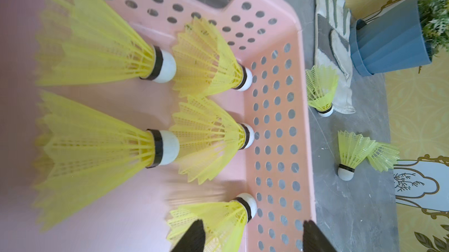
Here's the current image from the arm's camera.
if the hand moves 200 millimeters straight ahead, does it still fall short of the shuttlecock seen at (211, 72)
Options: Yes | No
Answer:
No
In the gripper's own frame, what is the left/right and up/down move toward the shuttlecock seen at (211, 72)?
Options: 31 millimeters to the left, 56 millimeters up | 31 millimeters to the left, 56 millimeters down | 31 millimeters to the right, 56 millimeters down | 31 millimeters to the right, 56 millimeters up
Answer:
31 millimeters to the left, 56 millimeters up
